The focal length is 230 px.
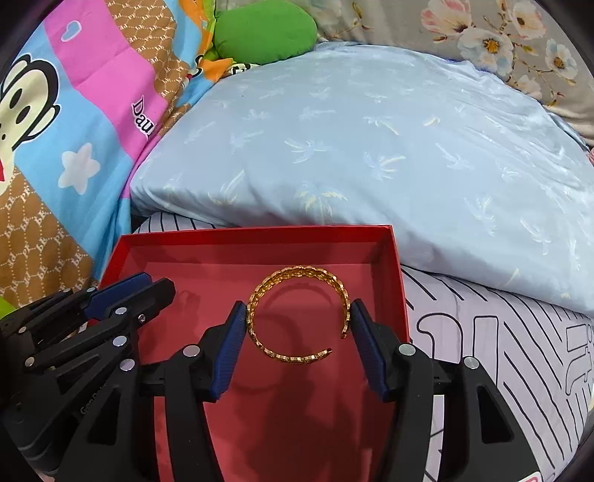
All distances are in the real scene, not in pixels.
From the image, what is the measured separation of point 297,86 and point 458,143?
11.20 inches

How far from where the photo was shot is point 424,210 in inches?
6.47

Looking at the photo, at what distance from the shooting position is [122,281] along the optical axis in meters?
0.120

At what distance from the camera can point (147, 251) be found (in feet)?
0.631

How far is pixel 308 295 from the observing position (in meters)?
0.174

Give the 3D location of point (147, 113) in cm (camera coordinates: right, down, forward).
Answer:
(-23.7, -21.5, 25.9)

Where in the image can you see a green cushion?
(263, 29)

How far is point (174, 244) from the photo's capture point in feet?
0.590

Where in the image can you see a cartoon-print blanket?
[74, 129]

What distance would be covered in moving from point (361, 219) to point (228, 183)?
0.411 feet

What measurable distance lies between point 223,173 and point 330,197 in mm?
111

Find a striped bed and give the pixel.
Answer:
(520, 333)

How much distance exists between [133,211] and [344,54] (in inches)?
26.47

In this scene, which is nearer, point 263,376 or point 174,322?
point 263,376

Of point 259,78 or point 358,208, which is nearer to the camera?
point 358,208

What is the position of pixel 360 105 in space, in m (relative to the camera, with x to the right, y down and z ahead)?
(0.088, -0.204, 0.270)

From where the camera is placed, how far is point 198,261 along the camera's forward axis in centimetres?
19.8

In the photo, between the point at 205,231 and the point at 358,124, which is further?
the point at 358,124

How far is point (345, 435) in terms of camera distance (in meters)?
0.114

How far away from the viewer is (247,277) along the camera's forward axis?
188 millimetres

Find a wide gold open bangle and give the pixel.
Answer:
[297, 315]
